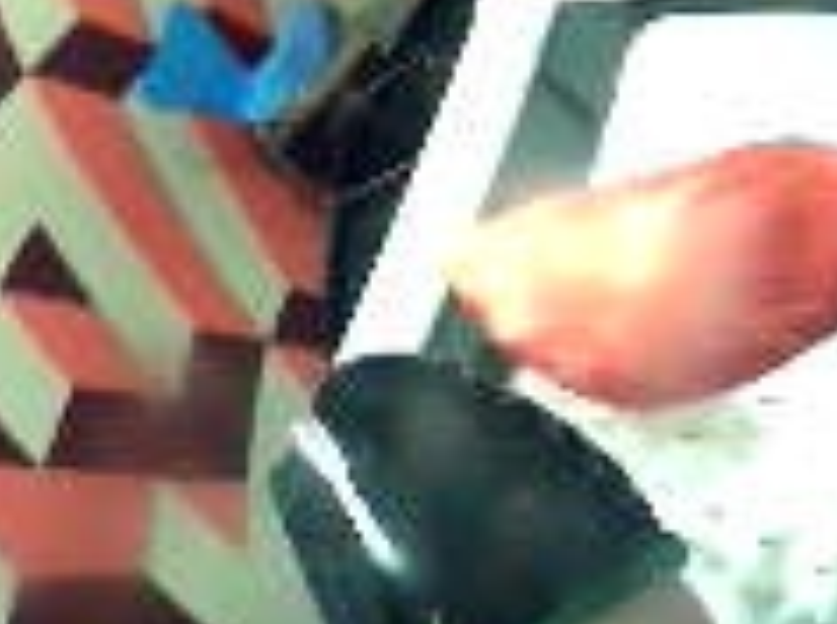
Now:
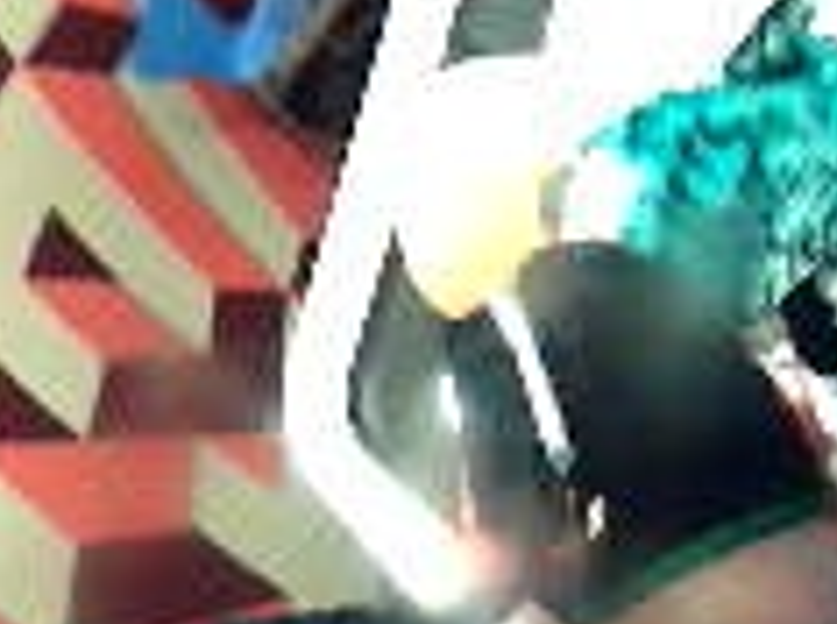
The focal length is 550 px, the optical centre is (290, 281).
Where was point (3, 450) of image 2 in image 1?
out of view
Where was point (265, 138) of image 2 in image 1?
[263, 183]
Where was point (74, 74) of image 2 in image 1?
[81, 91]
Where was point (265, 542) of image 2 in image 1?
[220, 599]
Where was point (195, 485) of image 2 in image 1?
[150, 530]
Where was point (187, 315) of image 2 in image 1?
[162, 352]
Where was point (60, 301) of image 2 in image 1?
[34, 319]
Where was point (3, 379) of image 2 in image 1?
out of view
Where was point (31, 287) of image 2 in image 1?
[6, 300]
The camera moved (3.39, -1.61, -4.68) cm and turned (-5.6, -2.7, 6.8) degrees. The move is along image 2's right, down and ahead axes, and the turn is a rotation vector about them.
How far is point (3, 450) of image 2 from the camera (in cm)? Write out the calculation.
In image 1: out of view, so can't triangulate
Depth ≈ 111.8 cm
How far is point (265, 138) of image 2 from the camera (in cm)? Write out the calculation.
In image 1: (263, 183)
Lens distortion: small
Without the rotation = (263, 183) rotated by (5.6, 2.7, -6.8) degrees = (274, 129)
Shift in x = 274 − 265 = 9 px, too small to triangulate
Depth ≈ 221.2 cm
